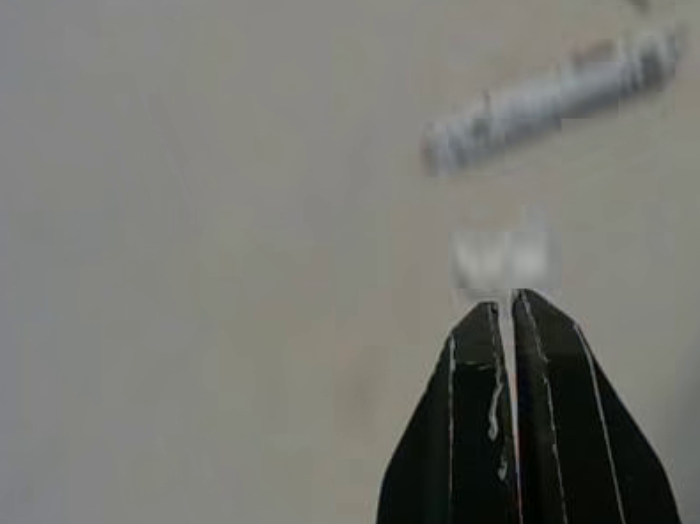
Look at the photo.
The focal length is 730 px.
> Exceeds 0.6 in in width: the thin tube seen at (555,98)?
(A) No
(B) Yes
B
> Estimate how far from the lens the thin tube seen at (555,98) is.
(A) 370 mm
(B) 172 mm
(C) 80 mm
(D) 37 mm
A
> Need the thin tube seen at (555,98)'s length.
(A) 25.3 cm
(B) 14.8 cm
B
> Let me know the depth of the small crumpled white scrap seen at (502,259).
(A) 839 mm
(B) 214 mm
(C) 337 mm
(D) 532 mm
C
